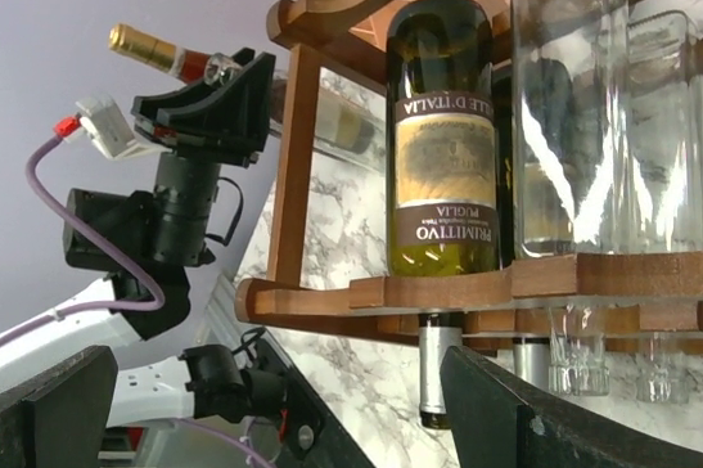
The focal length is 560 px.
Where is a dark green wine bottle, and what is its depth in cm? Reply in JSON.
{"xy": [442, 145], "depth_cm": 35.9}
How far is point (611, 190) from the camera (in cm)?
31.4
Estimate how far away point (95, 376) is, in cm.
13.4
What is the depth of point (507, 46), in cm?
38.9
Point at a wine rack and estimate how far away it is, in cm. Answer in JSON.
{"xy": [699, 295], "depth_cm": 18.2}
